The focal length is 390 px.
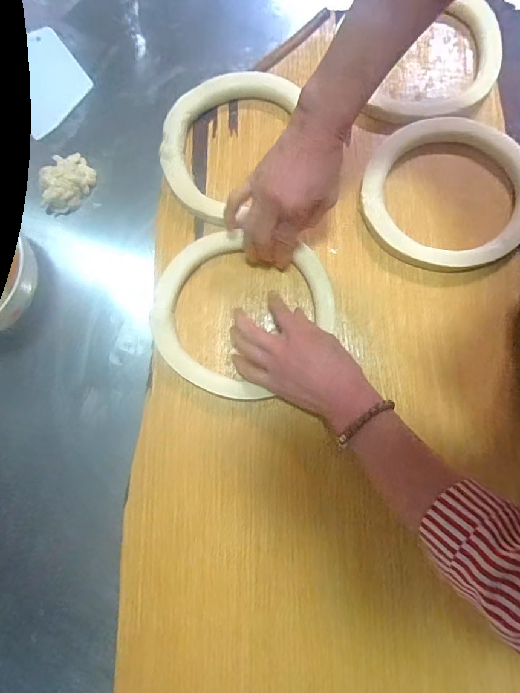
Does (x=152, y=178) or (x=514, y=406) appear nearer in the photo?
(x=514, y=406)

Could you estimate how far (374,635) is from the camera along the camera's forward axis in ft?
1.295

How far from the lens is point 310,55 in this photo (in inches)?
19.61

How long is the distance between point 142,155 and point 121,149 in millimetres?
26

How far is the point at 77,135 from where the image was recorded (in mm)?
488

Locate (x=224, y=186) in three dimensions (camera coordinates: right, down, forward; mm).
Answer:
(-45, -205, 503)

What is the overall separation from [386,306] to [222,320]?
186mm

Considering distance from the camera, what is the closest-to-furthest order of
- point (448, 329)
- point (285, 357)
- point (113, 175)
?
point (285, 357) → point (448, 329) → point (113, 175)

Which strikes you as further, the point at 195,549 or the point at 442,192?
the point at 442,192

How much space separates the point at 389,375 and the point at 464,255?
15.7cm

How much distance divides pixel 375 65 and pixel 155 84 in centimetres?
32.8

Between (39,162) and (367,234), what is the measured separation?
0.412m

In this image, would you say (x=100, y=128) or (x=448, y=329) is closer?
(x=448, y=329)

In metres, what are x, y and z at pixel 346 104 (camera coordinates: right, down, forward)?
(0.074, -0.207, 0.336)

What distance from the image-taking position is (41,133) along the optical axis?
49.7cm

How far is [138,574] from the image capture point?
1.297ft

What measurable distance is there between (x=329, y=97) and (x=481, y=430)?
1.168 ft

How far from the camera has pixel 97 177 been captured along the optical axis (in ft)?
1.579

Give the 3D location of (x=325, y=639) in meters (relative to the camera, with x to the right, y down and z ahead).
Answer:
(0.066, 0.296, 0.396)

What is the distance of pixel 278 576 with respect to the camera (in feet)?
1.350

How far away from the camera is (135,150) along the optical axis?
49.4cm

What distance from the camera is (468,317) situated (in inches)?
16.98

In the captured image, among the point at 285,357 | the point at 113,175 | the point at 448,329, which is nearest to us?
the point at 285,357
